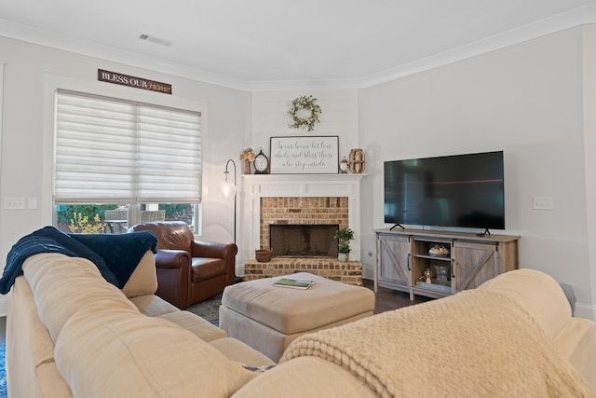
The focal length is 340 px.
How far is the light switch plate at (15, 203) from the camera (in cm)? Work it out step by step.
Endpoints: (3, 203), (25, 203)
True size: about 22.6 cm
Size in pixels = 25 - 3 = 22 px
Distance = focal length * true size / size in pixels = 340 * 22.6 / 22 = 349.3 cm
